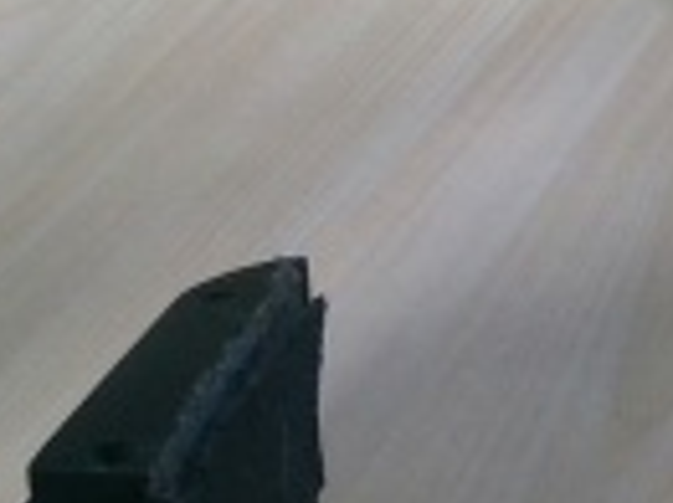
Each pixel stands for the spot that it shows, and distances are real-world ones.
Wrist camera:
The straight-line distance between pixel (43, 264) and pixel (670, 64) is 5.1 in.
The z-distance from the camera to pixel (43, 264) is 8.6 in.
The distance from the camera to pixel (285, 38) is 9.9 in.
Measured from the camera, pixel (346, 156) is 8.8 in away.
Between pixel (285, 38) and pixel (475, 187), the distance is 2.5 in.
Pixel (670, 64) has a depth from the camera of 8.9 in.
